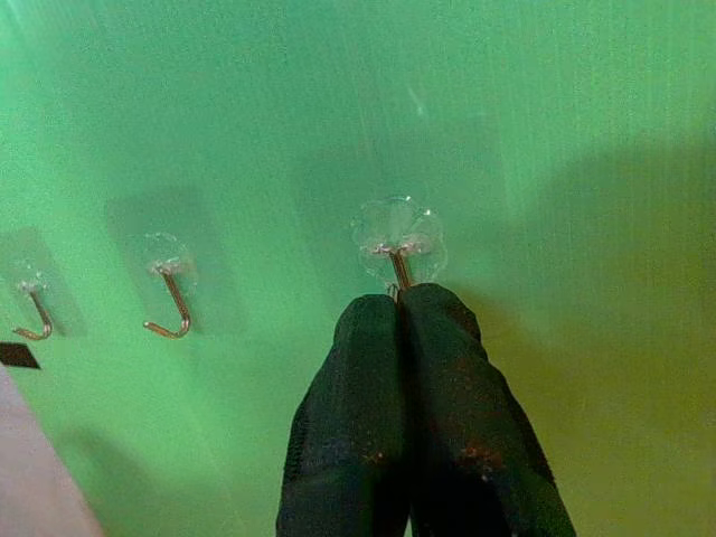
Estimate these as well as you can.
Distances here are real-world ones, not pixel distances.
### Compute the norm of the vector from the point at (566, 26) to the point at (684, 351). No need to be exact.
3 in

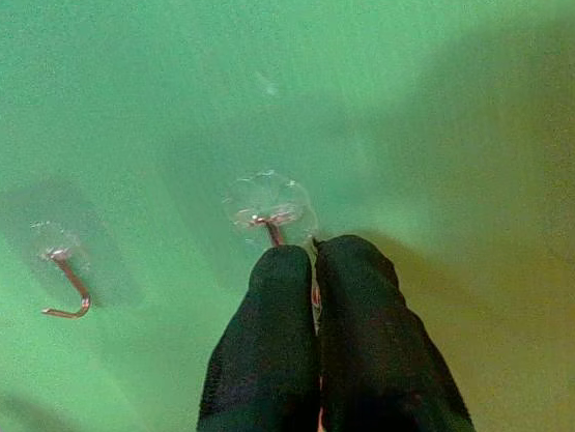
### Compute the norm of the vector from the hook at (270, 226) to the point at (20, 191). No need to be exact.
4 in

